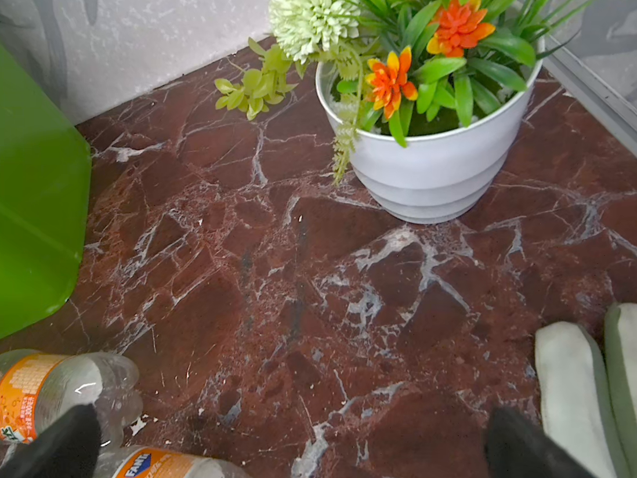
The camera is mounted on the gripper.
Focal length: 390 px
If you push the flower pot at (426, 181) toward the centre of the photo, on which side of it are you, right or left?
right
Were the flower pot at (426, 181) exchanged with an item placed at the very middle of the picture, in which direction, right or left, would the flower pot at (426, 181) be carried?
left
